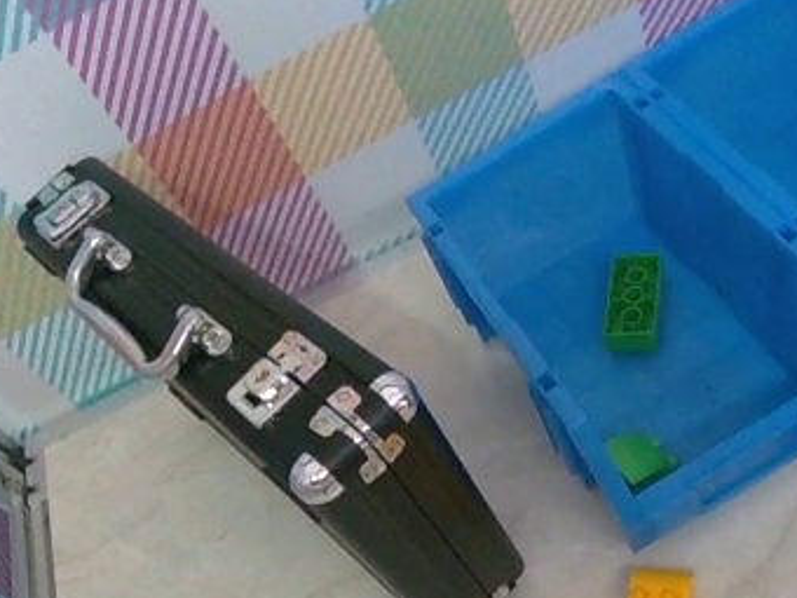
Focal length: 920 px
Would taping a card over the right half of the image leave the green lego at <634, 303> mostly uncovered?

no

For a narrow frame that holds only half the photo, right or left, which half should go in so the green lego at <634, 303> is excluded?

left

